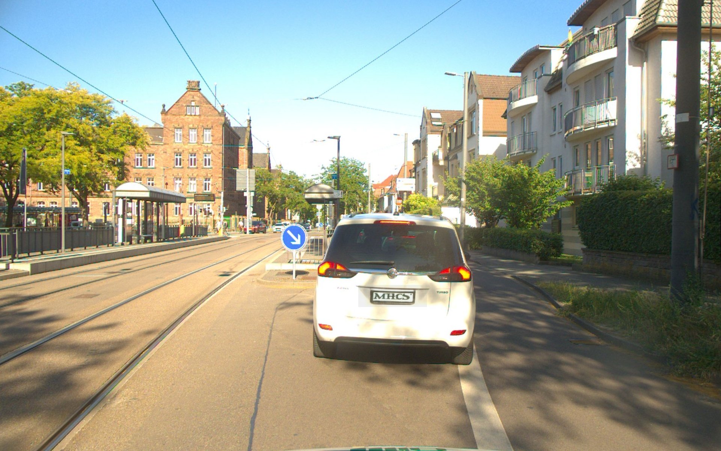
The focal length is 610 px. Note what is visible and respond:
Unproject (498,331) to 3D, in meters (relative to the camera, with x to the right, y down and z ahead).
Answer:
(1.98, 1.57, 9.09)

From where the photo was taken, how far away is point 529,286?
52.3ft

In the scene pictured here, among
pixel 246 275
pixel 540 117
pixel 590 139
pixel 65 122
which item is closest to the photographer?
pixel 246 275

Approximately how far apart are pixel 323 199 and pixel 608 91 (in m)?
15.0

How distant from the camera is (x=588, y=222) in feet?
61.7

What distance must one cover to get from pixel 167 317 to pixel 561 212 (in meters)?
27.4

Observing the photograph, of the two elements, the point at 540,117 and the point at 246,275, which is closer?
the point at 246,275

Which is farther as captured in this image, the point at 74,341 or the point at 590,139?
the point at 590,139

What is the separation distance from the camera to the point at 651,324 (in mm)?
8102

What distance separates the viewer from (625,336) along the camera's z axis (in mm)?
8432

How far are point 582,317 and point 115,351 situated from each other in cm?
726

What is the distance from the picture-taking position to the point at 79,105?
170 feet

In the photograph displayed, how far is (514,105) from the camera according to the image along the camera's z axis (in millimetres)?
37227

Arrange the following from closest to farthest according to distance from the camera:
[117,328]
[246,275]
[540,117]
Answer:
[117,328] → [246,275] → [540,117]

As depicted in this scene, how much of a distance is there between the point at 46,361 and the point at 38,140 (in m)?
52.7

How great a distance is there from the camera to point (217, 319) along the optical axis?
31.7ft

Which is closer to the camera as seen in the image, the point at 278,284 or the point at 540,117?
the point at 278,284

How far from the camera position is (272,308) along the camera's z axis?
10877 mm

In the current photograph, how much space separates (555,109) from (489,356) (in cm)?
3065

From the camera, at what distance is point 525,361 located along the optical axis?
714 centimetres

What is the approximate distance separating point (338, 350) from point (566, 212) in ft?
88.7

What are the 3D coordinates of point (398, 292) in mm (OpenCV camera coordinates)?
(335, 700, 6296)

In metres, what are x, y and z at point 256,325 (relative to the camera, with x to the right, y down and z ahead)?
(-1.67, 1.49, 9.19)
